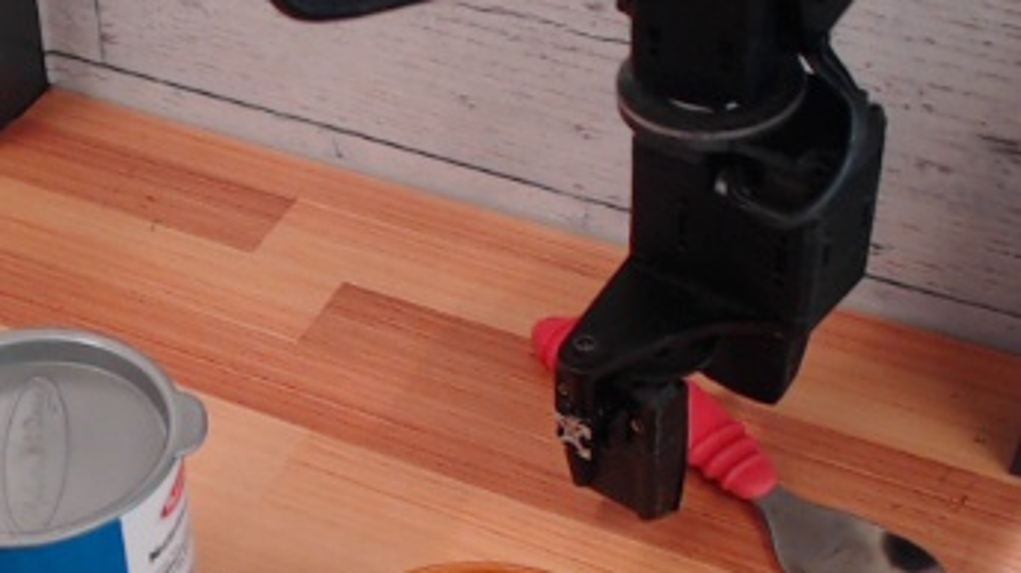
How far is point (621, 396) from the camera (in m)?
0.41
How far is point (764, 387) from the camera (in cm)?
47.5
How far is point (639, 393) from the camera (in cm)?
40.9
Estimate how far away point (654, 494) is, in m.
0.43
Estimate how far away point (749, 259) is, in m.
0.40
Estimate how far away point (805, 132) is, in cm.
37.6
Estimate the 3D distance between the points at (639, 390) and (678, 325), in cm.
1.8
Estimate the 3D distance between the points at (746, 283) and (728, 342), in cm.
7.6
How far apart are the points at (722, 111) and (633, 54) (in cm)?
2.2
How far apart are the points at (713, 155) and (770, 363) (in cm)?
9.9
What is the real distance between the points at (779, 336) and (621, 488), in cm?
5.8
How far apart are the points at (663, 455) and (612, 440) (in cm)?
1.2
